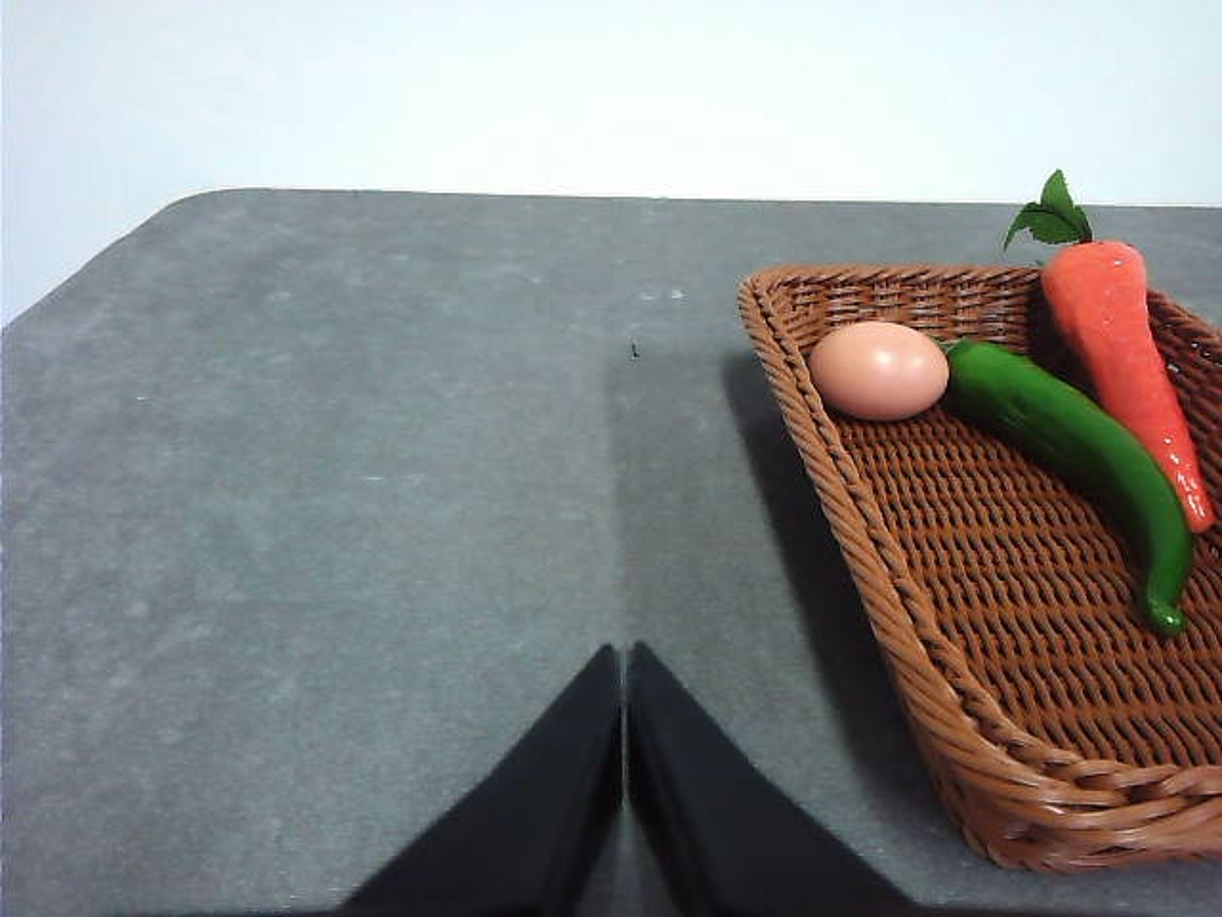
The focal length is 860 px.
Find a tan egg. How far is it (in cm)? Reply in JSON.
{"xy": [875, 371], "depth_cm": 37.3}
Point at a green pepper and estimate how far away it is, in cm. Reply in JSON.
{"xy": [999, 390], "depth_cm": 37.1}
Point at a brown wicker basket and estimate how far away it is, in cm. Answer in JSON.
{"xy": [1066, 726], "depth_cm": 25.4}
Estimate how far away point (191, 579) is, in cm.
31.5
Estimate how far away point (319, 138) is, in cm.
69.3
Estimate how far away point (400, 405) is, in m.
0.424
